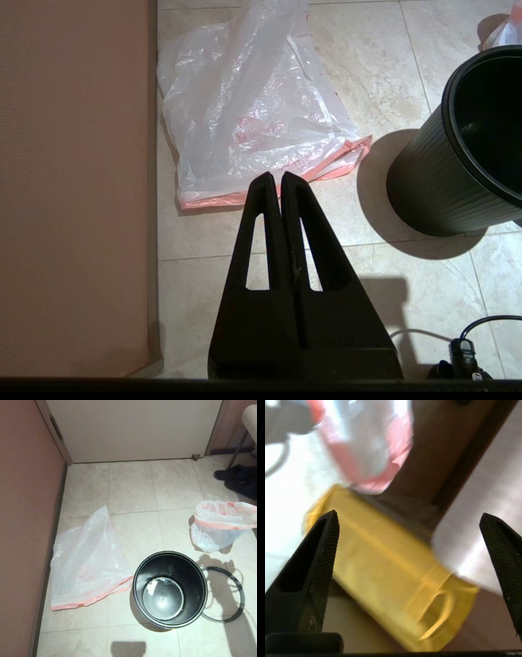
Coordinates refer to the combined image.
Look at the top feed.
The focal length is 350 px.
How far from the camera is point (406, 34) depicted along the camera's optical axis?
878 mm

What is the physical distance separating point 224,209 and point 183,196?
0.09m

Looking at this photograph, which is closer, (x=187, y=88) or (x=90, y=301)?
(x=90, y=301)

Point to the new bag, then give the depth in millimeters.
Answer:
(250, 108), 722 millimeters

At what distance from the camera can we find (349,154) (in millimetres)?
762

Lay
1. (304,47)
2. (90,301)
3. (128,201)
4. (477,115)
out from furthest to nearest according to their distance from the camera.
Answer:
(304,47)
(477,115)
(128,201)
(90,301)

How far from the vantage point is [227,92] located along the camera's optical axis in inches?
27.35

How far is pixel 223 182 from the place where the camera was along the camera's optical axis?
68.3 cm

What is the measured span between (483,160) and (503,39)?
31.6 centimetres

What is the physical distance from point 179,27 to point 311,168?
444mm

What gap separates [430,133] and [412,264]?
0.27 meters

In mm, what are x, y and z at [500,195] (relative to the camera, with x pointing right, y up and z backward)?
(300, 2, -462)

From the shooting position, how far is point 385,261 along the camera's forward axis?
0.69 m

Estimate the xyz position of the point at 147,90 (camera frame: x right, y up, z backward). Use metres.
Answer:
(-0.227, 0.207, -0.691)

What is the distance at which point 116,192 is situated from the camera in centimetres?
49.3

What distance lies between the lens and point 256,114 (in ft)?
2.39

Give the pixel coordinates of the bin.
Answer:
[512,136]

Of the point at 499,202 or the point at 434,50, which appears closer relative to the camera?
the point at 499,202

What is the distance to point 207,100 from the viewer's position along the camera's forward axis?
700 mm
